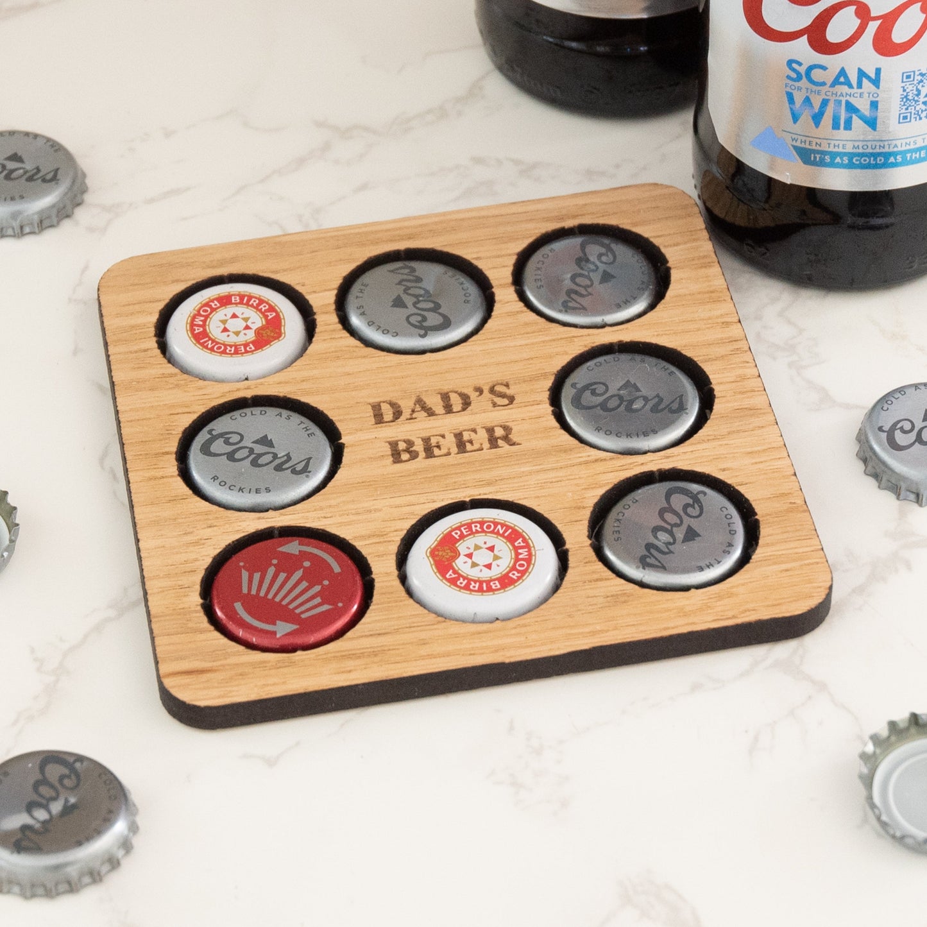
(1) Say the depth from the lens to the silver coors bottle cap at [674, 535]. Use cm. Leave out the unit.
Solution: 39.9
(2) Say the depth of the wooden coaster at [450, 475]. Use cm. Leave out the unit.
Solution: 41.1
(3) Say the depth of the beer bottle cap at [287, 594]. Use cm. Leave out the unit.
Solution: 39.4
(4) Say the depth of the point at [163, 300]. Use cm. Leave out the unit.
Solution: 44.5
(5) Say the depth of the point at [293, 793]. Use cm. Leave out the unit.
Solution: 38.0
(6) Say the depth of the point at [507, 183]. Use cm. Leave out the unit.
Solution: 48.5
